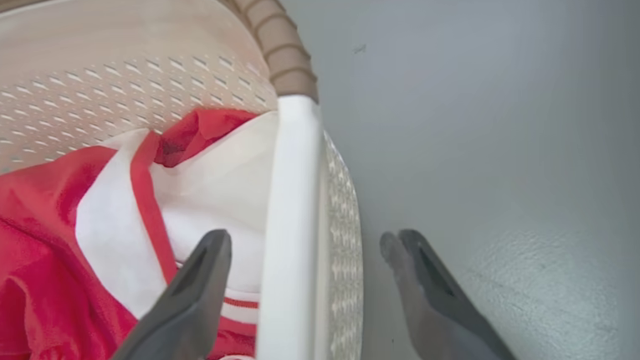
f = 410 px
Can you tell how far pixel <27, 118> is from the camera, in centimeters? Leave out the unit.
19.8
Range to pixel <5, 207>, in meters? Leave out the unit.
0.182
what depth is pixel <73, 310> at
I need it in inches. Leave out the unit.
6.8
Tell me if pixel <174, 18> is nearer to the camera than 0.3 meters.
yes
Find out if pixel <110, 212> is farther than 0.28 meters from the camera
no
